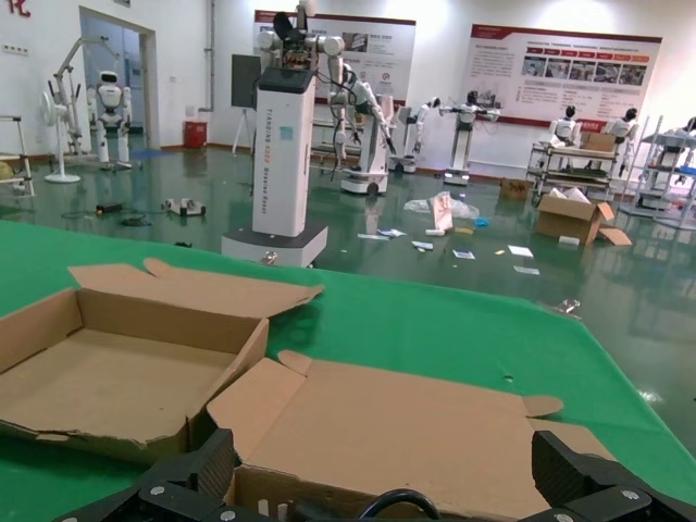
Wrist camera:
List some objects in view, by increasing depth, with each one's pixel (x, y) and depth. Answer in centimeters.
- open brown cardboard box: [337, 437], 34.4 cm
- open brown cardboard box: [123, 364], 46.4 cm
- white mobile robot: [280, 225], 265.1 cm
- white mobile robot: [184, 207], 399.2 cm
- open brown cardboard box: [558, 216], 453.5 cm
- white pedestal fan: [53, 114], 476.7 cm
- clear plastic bag: [461, 210], 492.9 cm
- white humanoid robot: [116, 100], 536.4 cm
- white humanoid robot: [370, 176], 548.0 cm
- white humanoid robot: [624, 128], 565.3 cm
- white humanoid robot: [564, 131], 591.4 cm
- red white wall poster: [531, 75], 636.9 cm
- red white wall poster: [380, 51], 673.9 cm
- red box: [195, 136], 689.0 cm
- white humanoid robot: [458, 173], 689.3 cm
- white humanoid robot: [407, 162], 704.8 cm

